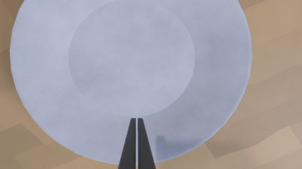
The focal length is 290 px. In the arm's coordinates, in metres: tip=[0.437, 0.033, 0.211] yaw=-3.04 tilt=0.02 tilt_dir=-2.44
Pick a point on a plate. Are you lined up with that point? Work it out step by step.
Plate: at (130, 61)
Going straight down, the gripper lands at: (134, 46)
Error right in the image ≈ -0.004 m
Error up in the image ≈ -0.015 m
Image right, in the arm's axes = (cos(yaw), sin(yaw)) = (cos(-3.04), sin(-3.04)) = (-0.995, -0.101)
Image up, in the arm's axes = (-sin(yaw), cos(yaw)) = (0.101, -0.995)
Move = error right * image right + error up * image up = -0.004 * (-0.995, -0.101) + (-0.015) * (0.101, -0.995) = (0.002, 0.015) m
Goal = tip + move = (0.437, 0.033) + (0.002, 0.015) = (0.439, 0.048) m
Length of the move = sqrt(0.002^2 + 0.015^2) = 0.015 m
Lined up (within 0.02 m)? 0.015 < 0.02, so yes
